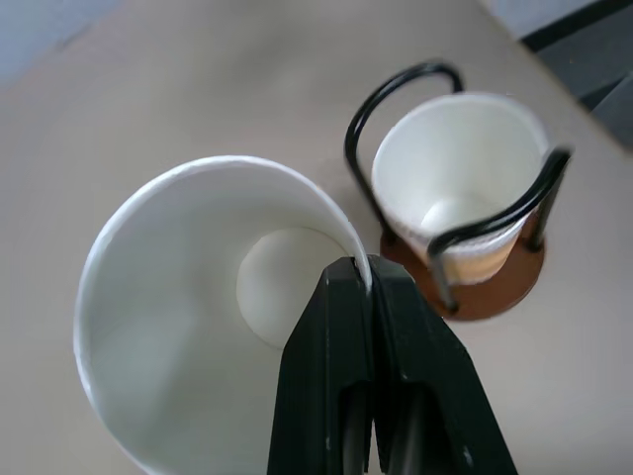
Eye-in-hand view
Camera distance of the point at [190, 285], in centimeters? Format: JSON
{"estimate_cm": 12.6}
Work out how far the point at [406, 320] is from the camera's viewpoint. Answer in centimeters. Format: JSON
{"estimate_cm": 6.8}
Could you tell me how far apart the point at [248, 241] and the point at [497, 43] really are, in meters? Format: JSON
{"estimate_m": 0.292}
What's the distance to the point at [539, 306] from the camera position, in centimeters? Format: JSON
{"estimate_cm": 23.7}
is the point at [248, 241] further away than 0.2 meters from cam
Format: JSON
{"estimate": false}
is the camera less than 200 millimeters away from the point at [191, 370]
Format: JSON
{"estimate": true}
